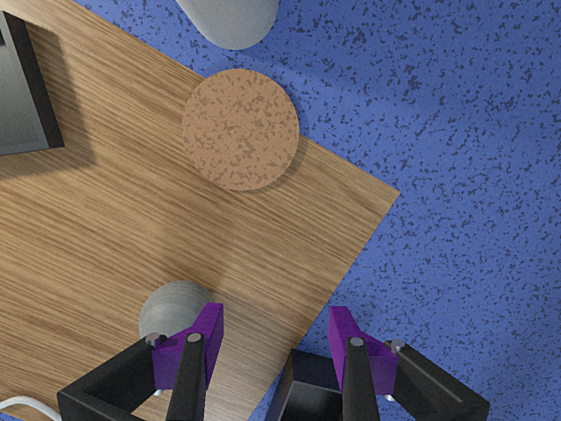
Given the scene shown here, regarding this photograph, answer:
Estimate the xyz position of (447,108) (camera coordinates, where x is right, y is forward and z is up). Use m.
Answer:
(0.144, 0.248, 0.088)

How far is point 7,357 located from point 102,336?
0.108 metres

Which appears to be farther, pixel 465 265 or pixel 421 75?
pixel 465 265

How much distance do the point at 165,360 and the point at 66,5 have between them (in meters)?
0.275

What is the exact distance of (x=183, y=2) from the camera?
159mm

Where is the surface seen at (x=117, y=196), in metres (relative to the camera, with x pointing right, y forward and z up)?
(-0.149, 0.263, 0.013)

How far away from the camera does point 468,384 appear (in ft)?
1.065

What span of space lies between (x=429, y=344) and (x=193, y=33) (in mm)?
375

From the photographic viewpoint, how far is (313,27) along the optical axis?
231 mm

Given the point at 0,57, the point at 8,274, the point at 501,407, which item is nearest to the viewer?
the point at 0,57

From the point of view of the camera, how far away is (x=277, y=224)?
0.272 meters

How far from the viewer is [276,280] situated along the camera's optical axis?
28.7cm

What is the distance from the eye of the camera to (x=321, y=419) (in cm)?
33.1

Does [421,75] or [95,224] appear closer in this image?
[421,75]

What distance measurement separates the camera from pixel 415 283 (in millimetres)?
291

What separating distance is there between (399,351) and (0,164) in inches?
13.38

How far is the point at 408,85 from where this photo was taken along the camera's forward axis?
24.3cm
